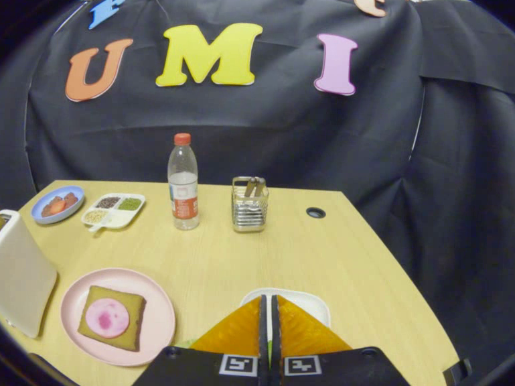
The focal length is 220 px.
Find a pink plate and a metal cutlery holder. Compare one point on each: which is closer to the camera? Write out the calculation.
Pink plate: pixel (159, 334), depth ≈ 21.1 cm
Metal cutlery holder: pixel (250, 205), depth ≈ 47.1 cm
Comparison: 21.1 < 47.1
Closer: pink plate
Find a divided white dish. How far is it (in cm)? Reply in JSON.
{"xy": [113, 210], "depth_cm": 43.6}
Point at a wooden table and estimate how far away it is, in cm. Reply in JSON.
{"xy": [272, 253], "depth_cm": 43.4}
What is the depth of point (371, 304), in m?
0.321
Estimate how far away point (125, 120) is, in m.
0.574
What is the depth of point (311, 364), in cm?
6.1
